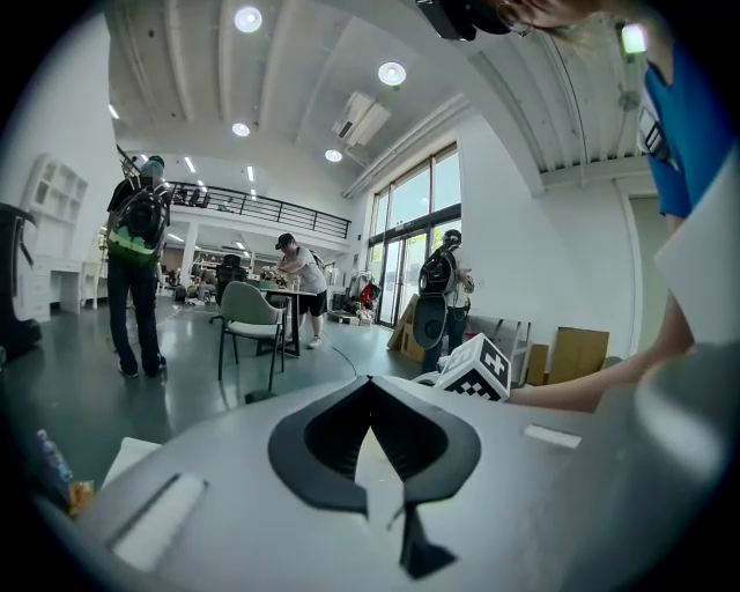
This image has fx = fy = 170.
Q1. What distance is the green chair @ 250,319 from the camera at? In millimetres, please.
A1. 1074mm

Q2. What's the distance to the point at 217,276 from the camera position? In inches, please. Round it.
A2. 93in

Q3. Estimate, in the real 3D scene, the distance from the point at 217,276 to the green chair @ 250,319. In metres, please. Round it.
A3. 2.14m

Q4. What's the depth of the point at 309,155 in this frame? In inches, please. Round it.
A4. 206in

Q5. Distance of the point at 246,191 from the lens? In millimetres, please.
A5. 4843mm

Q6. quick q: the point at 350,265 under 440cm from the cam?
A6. nope

